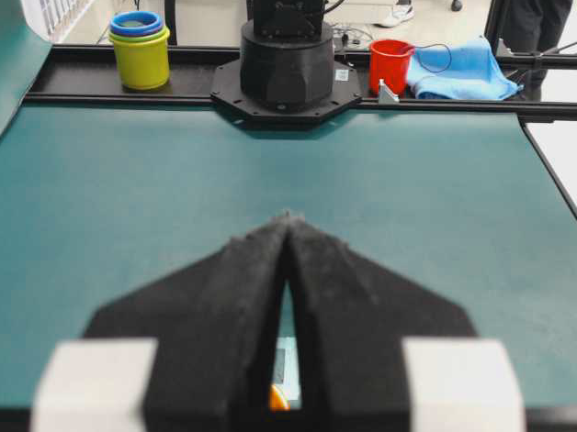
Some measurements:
What depth would a depth sensor at the camera report for the blue cloth located at 460,73? -> 0.887 m
What margin of depth does the surface at 555,118 have over the surface at 96,189? -> 0.146 m
I want the depth gap: how far behind the surface at 367,187 is the surface at 558,69? -> 0.320 m
How far is the red cup located at 390,63 from where the picture was taken? -> 0.806 m
Compare the depth of the surface at 66,155 and the surface at 457,264; which is closer to the camera? -> the surface at 457,264
The blue cloth located at 460,73 from the red cup located at 390,63, distance? -> 0.145 m
